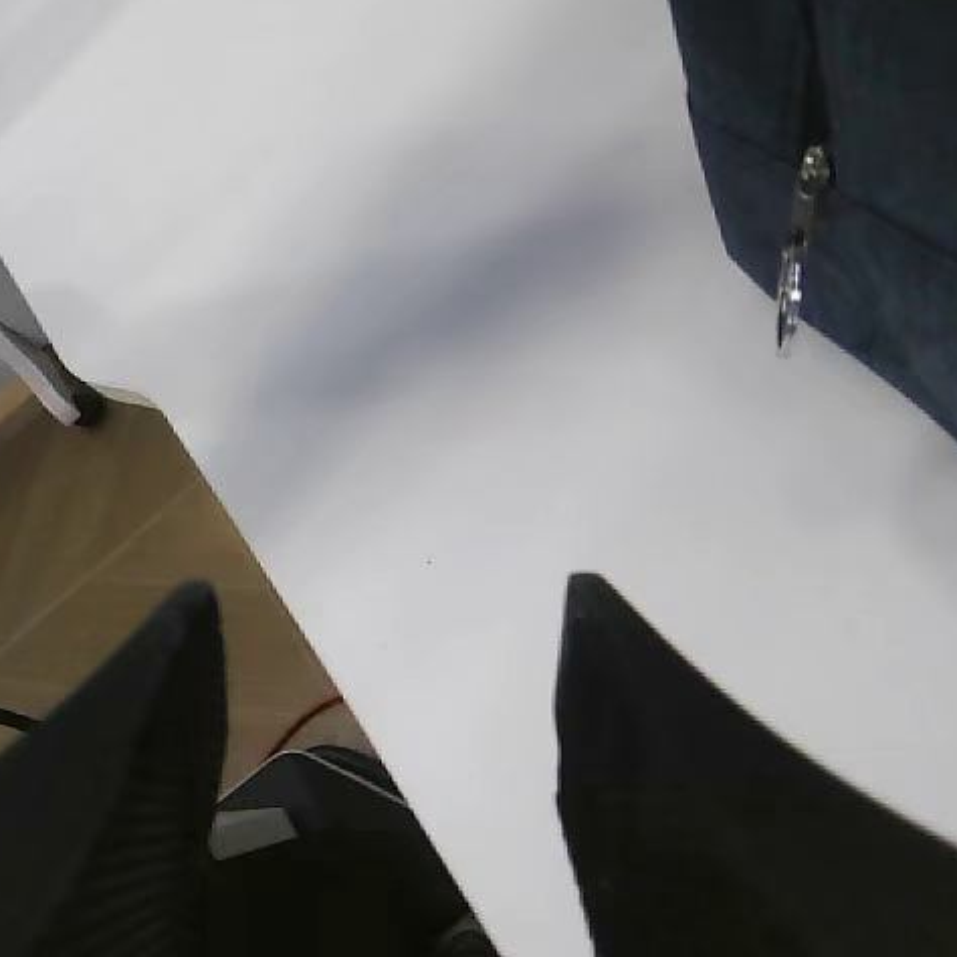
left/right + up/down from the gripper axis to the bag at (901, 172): right: 101 mm and up: 40 mm
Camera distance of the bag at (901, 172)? 191 mm
